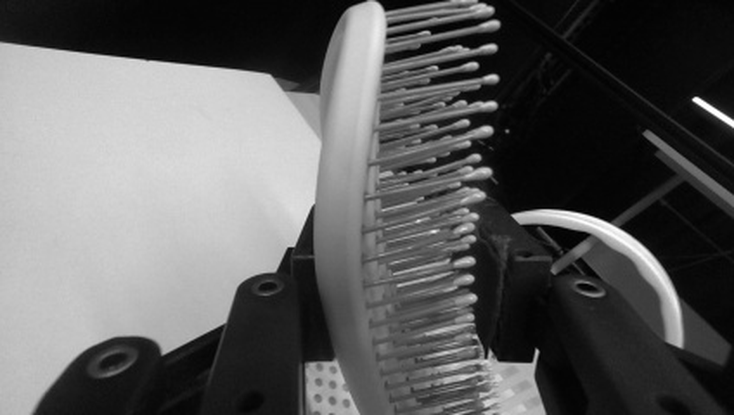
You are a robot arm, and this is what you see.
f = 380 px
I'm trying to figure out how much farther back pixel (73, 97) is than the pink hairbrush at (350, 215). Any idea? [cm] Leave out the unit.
19
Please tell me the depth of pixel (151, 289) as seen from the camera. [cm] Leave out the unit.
20
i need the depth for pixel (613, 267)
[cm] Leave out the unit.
141
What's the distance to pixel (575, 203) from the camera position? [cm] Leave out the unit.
145
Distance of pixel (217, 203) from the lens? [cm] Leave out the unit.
26
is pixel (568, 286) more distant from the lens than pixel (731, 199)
No
